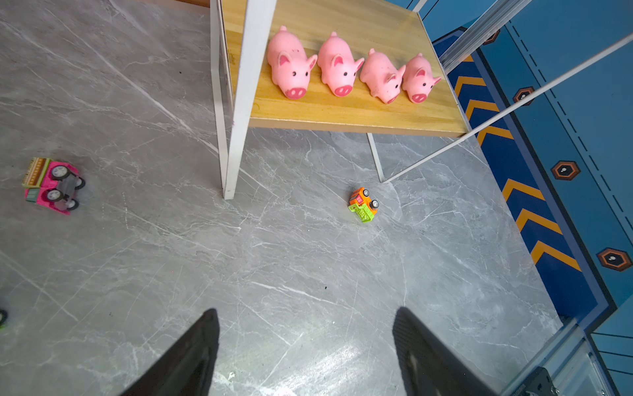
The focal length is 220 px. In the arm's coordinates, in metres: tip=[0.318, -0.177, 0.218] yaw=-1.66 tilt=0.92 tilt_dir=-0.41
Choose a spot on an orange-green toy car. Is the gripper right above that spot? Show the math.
Orange-green toy car: at (363, 205)
Where the gripper would land: (240, 303)
Gap right in the image ~ 0.174 m
Gap up in the image ~ 0.131 m
Image right, in the arm's axes = (cos(yaw), sin(yaw)) = (cos(-1.66), sin(-1.66)) = (-0.089, -0.996)
Image up, in the arm's axes = (-sin(yaw), cos(yaw)) = (0.996, -0.089)
Move = gap right * image right + gap up * image up = 0.174 * (-0.089, -0.996) + 0.131 * (0.996, -0.089) = (0.115, -0.185) m
New position = tip + move = (0.318, -0.177) + (0.115, -0.185) = (0.433, -0.362) m
Distance to move = sqrt(0.115**2 + (-0.185)**2) = 0.218 m
Lined up (within 0.02 m)? 0.218 >= 0.02, so no
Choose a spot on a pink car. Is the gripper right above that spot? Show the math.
Pink car: at (51, 182)
Where the gripper would land: (240, 303)
Gap right in the image ~ -0.192 m
Gap up in the image ~ 0.104 m
Image right, in the arm's axes = (cos(yaw), sin(yaw)) = (cos(-1.66), sin(-1.66)) = (-0.089, -0.996)
Image up, in the arm's axes = (-sin(yaw), cos(yaw)) = (0.996, -0.089)
Move = gap right * image right + gap up * image up = -0.192 * (-0.089, -0.996) + 0.104 * (0.996, -0.089) = (0.121, 0.182) m
New position = tip + move = (0.318, -0.177) + (0.121, 0.182) = (0.439, 0.005) m
Distance to move = sqrt(0.121**2 + 0.182**2) = 0.219 m
Lined up (within 0.02 m)? 0.219 >= 0.02, so no
